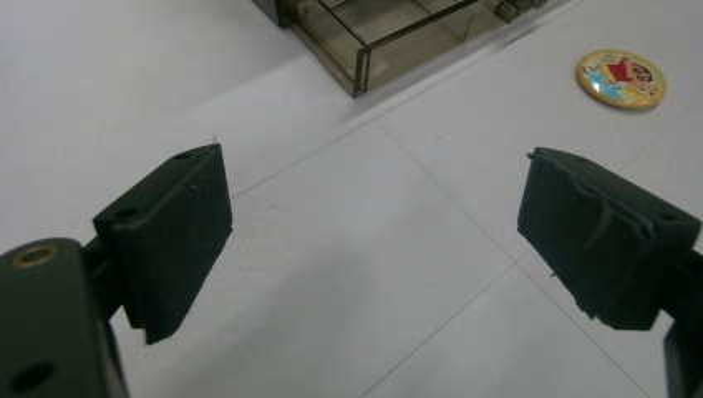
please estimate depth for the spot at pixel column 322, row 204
Depth: 6.0 inches.
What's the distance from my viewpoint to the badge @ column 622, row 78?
About 7.4 inches from the camera.
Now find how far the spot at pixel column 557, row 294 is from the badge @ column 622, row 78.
Approximately 5.0 inches.
